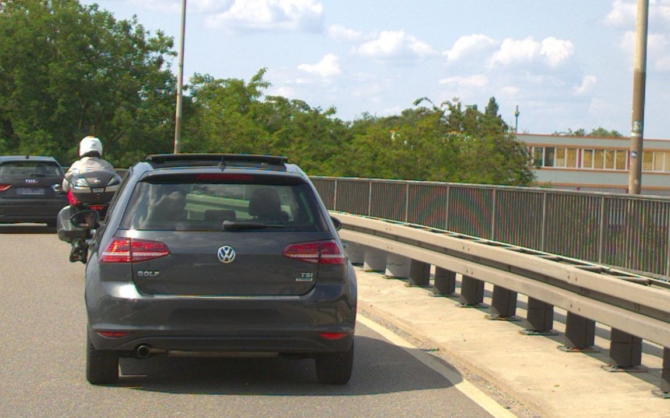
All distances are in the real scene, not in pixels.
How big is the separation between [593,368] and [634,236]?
971cm

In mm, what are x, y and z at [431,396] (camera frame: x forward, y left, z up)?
(12737, -609, -1181)

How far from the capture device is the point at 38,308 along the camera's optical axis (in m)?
19.2

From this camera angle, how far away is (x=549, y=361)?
46.3ft

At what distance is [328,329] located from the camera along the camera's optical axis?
38.8 ft

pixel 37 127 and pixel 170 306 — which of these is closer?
pixel 170 306

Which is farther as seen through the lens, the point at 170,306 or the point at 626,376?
the point at 626,376

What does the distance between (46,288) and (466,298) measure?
16.9ft

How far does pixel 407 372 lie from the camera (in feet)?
46.3

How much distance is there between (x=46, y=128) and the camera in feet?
262

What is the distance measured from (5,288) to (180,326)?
34.6ft

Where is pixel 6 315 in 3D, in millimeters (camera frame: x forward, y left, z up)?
(18483, 3042, -981)

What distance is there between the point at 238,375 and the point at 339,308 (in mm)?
729

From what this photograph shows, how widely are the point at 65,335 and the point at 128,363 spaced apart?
493 centimetres

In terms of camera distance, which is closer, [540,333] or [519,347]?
[519,347]

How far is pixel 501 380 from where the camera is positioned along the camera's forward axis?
13141mm

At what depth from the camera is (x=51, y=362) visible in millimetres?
14461

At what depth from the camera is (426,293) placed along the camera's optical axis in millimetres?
20297

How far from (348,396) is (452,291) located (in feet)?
24.1

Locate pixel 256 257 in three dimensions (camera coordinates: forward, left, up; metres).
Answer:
(11.73, 0.46, -0.29)

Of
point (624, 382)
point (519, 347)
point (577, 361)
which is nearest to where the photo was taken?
point (624, 382)

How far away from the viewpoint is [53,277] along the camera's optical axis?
24206 millimetres

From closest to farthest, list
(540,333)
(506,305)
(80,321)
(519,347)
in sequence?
(519,347), (540,333), (80,321), (506,305)
